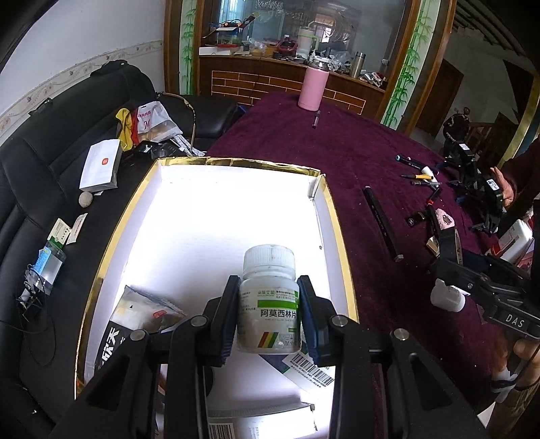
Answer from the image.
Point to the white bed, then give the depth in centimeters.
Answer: not visible
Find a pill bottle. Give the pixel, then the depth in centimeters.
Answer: (269, 300), 9.4 cm
